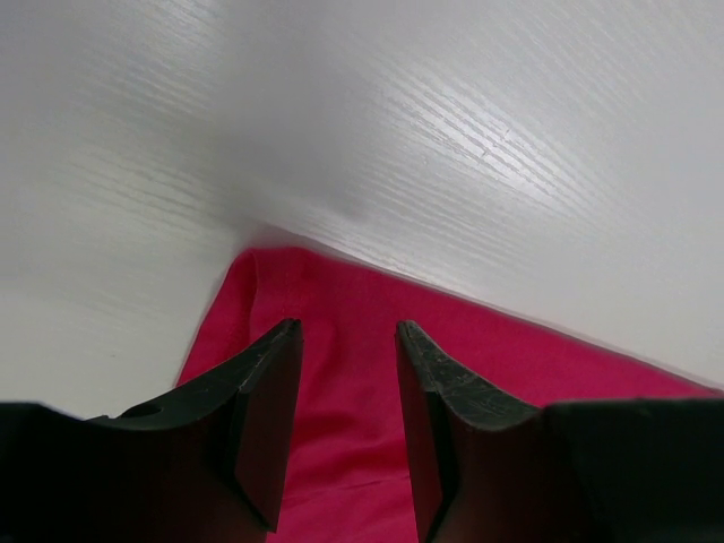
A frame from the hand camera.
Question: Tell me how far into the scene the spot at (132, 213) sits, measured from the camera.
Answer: 15.7 cm

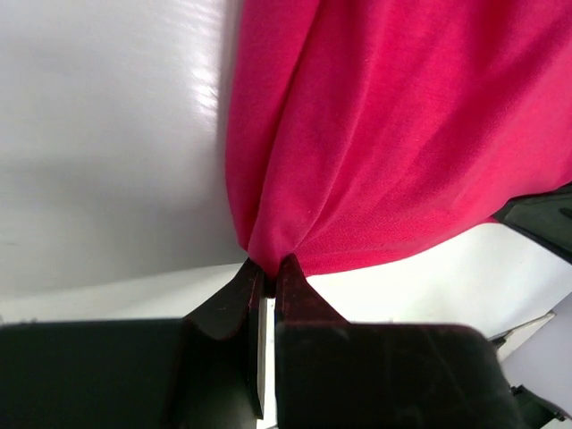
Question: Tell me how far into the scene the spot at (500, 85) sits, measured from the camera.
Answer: 13.8 cm

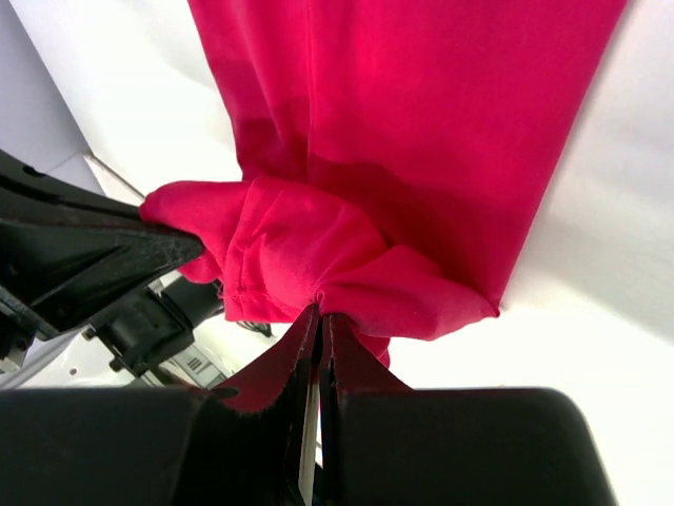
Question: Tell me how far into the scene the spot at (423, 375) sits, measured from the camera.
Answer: 32.6 cm

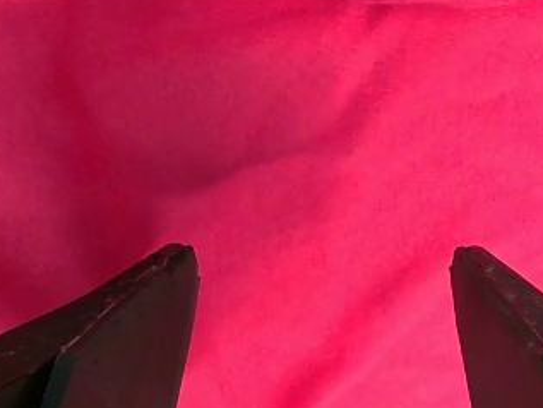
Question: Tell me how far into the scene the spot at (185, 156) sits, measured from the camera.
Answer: 15.7 cm

